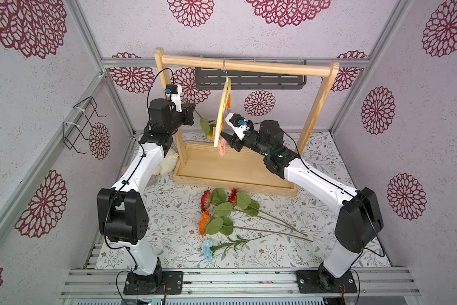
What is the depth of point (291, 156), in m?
0.62
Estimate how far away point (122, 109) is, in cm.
113.3
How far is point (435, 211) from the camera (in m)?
0.69
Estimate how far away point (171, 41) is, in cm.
89.1
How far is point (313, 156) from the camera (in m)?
1.13
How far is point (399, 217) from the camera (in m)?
0.82
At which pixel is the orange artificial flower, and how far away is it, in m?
(208, 225), 0.818 m
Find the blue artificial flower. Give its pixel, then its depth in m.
(207, 248), 0.788 m
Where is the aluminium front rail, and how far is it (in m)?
(373, 281), 0.775 m
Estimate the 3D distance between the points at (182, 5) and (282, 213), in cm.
92.0
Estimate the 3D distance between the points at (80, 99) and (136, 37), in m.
0.34
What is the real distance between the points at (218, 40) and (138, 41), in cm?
33.9
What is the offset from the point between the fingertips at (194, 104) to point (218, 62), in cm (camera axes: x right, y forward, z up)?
9.7, -19.9, 8.2
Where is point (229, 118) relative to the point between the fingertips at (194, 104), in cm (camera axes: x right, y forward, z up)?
13.2, -19.0, -8.2
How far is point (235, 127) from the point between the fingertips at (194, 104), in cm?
26.2
